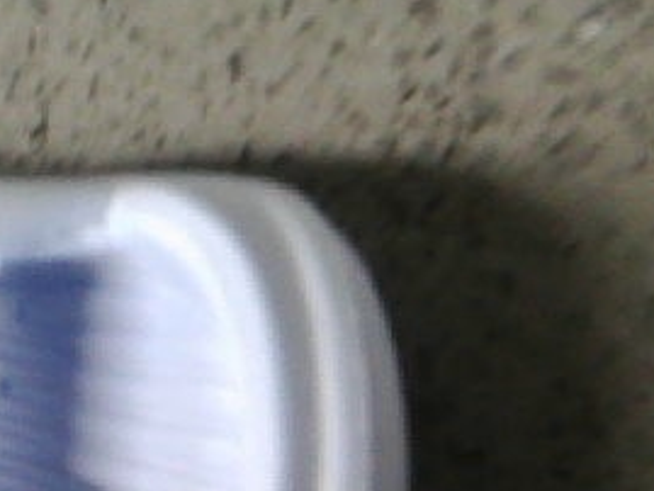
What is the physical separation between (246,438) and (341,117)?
6.2 cm

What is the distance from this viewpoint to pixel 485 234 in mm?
130

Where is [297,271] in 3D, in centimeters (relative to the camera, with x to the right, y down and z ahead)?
(-0.2, 0.2, 9.3)

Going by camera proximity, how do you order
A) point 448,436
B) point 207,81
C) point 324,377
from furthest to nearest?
point 207,81
point 448,436
point 324,377

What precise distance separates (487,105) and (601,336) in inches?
1.07

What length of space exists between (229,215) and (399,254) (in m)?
0.039

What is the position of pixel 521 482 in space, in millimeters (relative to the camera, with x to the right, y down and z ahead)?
(19, 24, 124)

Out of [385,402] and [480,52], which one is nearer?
[385,402]

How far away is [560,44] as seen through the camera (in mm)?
128

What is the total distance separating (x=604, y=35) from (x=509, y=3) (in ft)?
0.036

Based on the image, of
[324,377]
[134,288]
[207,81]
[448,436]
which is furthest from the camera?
[207,81]

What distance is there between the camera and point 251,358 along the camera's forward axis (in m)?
0.088

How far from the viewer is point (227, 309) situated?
92 mm

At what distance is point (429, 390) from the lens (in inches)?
5.14

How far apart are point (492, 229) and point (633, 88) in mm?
19

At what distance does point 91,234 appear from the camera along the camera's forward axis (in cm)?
10.7

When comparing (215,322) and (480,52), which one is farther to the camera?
(480,52)

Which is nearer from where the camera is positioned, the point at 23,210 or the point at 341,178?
the point at 23,210

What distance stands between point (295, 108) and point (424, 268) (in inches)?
1.02

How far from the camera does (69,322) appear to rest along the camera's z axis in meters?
0.115

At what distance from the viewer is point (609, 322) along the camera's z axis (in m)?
0.122

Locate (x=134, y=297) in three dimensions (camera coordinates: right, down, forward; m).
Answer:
(-0.017, 0.005, 0.107)

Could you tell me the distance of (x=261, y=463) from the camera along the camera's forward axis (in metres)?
0.084
